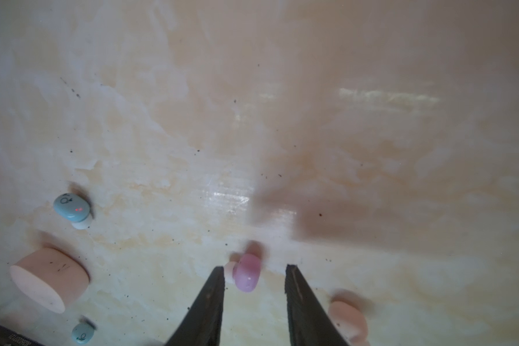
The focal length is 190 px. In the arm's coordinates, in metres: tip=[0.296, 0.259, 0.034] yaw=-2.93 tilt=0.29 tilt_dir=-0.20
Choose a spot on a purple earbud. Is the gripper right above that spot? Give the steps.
Purple earbud: at (246, 276)
Going straight down, the gripper lands at: (264, 245)
Gap right in the image ≈ -0.008 m
Gap up in the image ≈ -0.013 m
Image right, in the arm's axes = (cos(yaw), sin(yaw)) = (cos(-2.93), sin(-2.93)) = (-0.978, -0.210)
Image up, in the arm's axes = (-sin(yaw), cos(yaw)) = (0.210, -0.978)
Move = gap right × image right + gap up × image up = -0.008 × (-0.978, -0.210) + (-0.013) × (0.210, -0.978) = (0.005, 0.014) m
Target = tip + move = (0.296, 0.259) + (0.005, 0.014) = (0.301, 0.273) m
Length of the move = √(0.005² + 0.014²) = 0.015 m
Lined up (within 0.02 m)? 0.015 < 0.02, so yes
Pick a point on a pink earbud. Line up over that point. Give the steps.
Pink earbud: at (348, 318)
Going straight down, the gripper lands at: (264, 245)
Gap right in the image ≈ 0.049 m
Gap up in the image ≈ -0.029 m
Image right, in the arm's axes = (cos(yaw), sin(yaw)) = (cos(-2.93), sin(-2.93)) = (-0.978, -0.210)
Image up, in the arm's axes = (-sin(yaw), cos(yaw)) = (0.210, -0.978)
Move = gap right × image right + gap up × image up = 0.049 × (-0.978, -0.210) + (-0.029) × (0.210, -0.978) = (-0.054, 0.018) m
Target = tip + move = (0.296, 0.259) + (-0.054, 0.018) = (0.242, 0.277) m
Length of the move = √((-0.054)² + 0.018²) = 0.057 m
Lined up before the move (within 0.02 m)? 0.057 ≥ 0.02, so no
